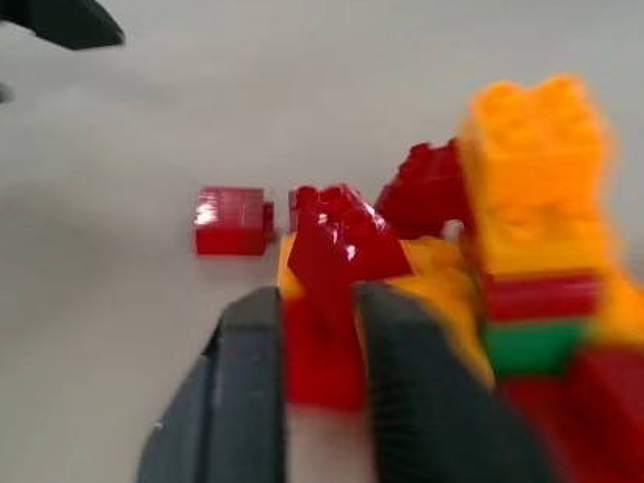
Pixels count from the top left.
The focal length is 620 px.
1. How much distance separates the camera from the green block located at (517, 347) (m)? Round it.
Approximately 0.17 metres
